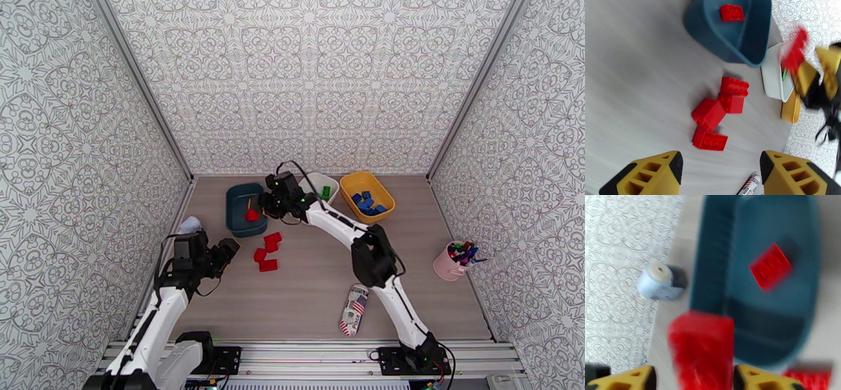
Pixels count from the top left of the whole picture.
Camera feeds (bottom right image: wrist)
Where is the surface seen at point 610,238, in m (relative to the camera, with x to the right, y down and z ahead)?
(-0.263, -0.139, 0.380)

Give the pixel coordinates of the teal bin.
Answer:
(764,221)

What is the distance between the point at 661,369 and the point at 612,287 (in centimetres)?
26.3

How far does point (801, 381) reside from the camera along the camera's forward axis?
0.154 meters

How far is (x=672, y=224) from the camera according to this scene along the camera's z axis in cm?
46.9

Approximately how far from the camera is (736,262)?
0.260 m

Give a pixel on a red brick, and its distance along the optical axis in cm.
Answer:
(702, 358), 9.1 cm

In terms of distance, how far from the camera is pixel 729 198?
0.245 m

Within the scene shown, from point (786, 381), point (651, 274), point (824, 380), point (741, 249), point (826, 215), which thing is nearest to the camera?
point (786, 381)

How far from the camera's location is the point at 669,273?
12.88 inches

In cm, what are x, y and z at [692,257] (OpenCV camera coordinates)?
(-4.1, -7.1, 35.3)

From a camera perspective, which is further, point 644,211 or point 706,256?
point 644,211

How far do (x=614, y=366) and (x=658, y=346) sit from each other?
246 mm

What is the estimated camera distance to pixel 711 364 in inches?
3.61

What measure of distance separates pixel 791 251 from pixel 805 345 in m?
0.115

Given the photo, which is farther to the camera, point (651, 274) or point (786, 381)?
point (651, 274)

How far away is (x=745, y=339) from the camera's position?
0.229 meters

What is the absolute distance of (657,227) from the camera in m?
0.446

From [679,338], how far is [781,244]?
0.180 metres
